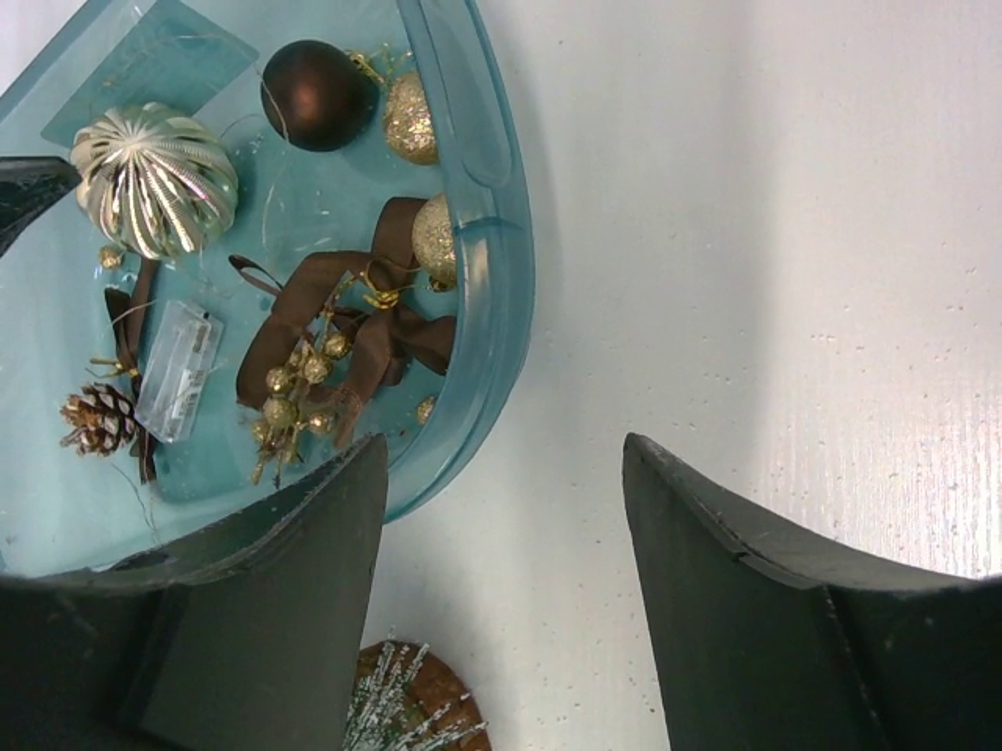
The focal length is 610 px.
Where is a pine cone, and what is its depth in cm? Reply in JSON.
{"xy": [102, 420], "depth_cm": 36.7}
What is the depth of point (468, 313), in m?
0.182
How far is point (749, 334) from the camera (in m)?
0.221
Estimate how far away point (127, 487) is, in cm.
40.0
